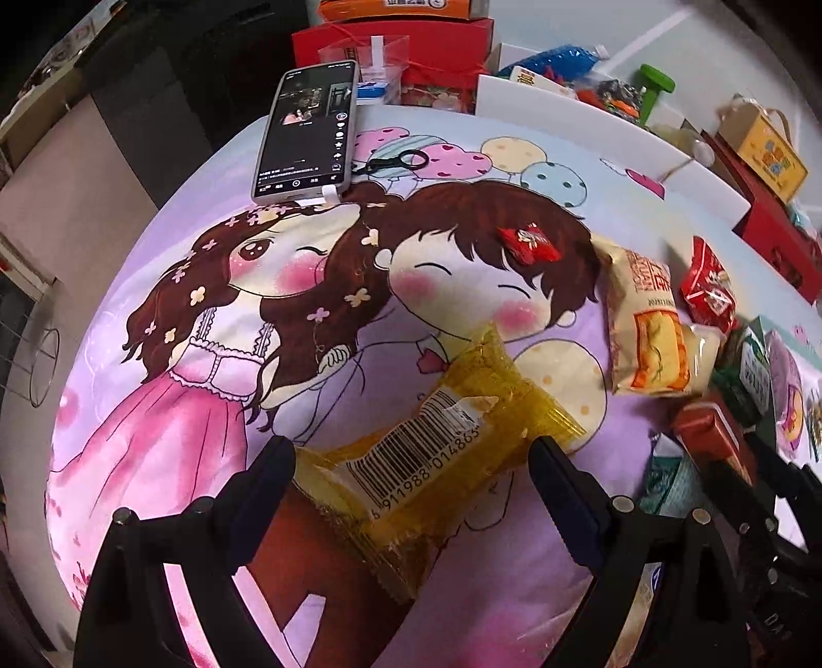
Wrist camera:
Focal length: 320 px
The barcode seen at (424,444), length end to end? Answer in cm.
Looks like 5.8 centimeters.
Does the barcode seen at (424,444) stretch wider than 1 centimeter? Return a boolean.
True
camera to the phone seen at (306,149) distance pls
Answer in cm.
I'd estimate 19.4 centimeters.
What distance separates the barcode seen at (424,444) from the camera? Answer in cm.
Close to 13.5 centimeters.
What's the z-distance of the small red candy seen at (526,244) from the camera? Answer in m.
0.161 meters, roughly.
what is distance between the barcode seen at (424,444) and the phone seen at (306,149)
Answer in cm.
Estimated: 22.0 centimeters.
